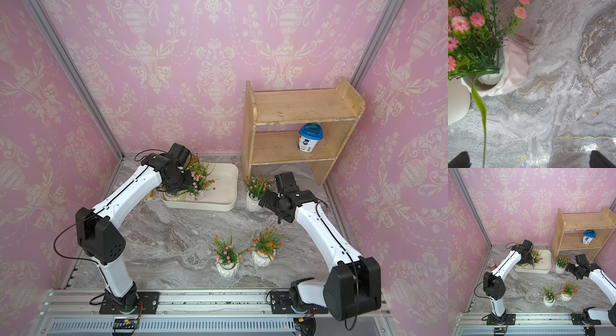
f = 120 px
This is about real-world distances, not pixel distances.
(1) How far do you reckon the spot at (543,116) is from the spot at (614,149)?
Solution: roughly 12.0 cm
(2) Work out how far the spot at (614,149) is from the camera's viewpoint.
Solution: roughly 20.1 cm
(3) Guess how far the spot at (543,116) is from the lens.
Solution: roughly 23.0 cm
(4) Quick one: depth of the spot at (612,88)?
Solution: roughly 19.7 cm
